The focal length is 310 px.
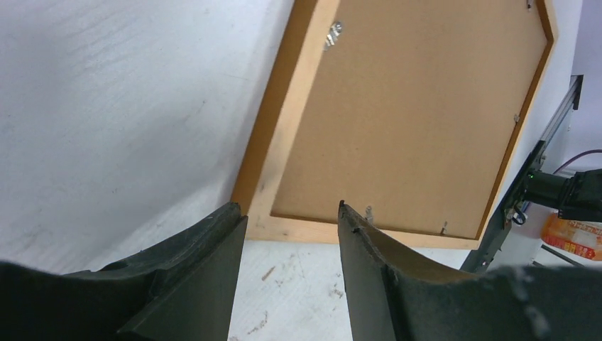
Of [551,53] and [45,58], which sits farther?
[551,53]

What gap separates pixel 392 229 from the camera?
29.5 cm

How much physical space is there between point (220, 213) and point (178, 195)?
45mm

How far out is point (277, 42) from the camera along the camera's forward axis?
0.561ft

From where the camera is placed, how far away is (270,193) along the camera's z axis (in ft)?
0.57

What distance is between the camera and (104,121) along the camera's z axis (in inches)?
5.02

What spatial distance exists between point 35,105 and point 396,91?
0.714 feet

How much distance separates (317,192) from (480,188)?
1.076ft

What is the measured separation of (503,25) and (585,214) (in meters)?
0.39

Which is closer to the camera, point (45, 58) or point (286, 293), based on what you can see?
point (45, 58)

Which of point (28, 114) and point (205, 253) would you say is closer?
point (205, 253)

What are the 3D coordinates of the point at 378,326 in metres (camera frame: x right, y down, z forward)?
(0.018, 0.034, 0.068)

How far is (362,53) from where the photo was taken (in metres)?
0.20

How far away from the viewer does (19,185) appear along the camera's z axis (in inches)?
4.54

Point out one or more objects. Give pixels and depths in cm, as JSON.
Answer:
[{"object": "corner moulding", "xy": [284, 136], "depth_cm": 17.0}, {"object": "orange packet", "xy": [571, 238], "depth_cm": 86.3}]

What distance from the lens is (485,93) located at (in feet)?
1.16

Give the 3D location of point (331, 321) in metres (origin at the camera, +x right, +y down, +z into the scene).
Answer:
(0.030, 0.137, 0.286)

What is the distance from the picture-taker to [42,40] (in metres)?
0.11
